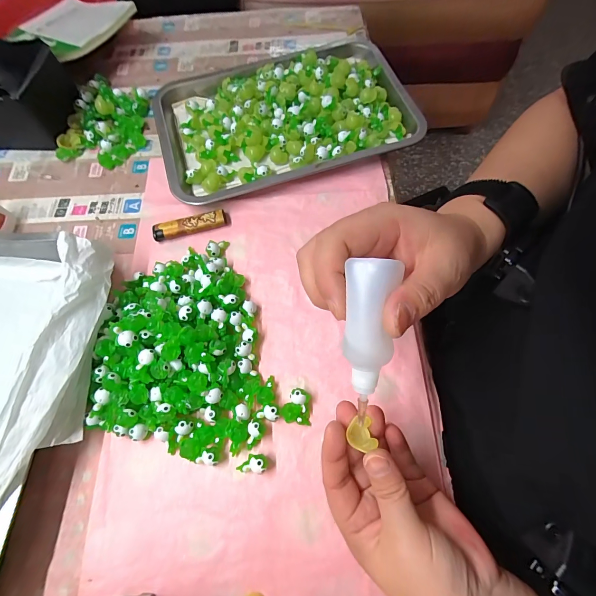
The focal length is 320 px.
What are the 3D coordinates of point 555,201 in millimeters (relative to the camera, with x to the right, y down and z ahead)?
(222, -83, 271)

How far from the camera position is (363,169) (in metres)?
0.393

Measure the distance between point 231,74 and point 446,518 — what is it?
21.42 inches

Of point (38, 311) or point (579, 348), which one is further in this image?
point (38, 311)

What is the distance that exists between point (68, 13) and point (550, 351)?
798mm

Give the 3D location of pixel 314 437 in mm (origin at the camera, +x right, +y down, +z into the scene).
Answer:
(15, 122, 273)

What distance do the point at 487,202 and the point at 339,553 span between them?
0.954ft

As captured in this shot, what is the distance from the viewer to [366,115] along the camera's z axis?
40.8 centimetres

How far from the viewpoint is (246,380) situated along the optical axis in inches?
11.33

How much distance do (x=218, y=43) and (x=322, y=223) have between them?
35.6 centimetres

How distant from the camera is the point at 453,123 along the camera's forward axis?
124.8cm

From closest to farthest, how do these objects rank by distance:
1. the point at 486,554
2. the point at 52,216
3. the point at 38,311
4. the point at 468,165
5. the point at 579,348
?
the point at 486,554
the point at 579,348
the point at 38,311
the point at 52,216
the point at 468,165

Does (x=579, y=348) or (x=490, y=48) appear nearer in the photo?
(x=579, y=348)

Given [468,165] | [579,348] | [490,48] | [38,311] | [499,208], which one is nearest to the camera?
[499,208]

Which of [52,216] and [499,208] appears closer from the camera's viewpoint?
[499,208]

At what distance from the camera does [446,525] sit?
20.1cm

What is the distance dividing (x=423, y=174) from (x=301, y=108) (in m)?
1.055

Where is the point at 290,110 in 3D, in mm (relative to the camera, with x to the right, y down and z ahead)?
(-8, -230, 407)

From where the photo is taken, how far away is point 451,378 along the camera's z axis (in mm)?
328

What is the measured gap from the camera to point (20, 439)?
0.799 ft

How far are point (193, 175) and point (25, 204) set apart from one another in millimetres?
206

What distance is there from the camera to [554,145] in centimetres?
26.4

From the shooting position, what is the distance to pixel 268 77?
0.431 metres
